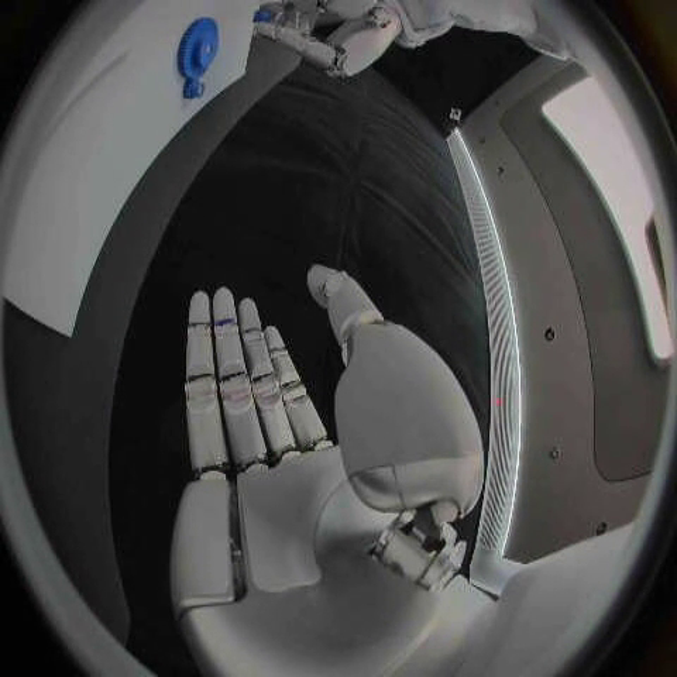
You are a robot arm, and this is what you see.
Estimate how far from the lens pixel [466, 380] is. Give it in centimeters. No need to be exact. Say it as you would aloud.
ninety-nine centimetres
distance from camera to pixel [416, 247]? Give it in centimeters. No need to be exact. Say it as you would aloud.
ninety-five centimetres
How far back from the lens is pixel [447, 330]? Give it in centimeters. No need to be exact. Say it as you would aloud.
ninety-six centimetres
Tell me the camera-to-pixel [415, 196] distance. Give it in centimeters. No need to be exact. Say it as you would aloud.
one hundred five centimetres
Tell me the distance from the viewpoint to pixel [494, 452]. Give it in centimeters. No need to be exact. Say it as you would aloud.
one hundred centimetres
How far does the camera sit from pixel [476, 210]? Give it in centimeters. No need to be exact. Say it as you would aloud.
one hundred forty-five centimetres
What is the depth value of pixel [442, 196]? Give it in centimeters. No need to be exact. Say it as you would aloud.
one hundred twenty-eight centimetres
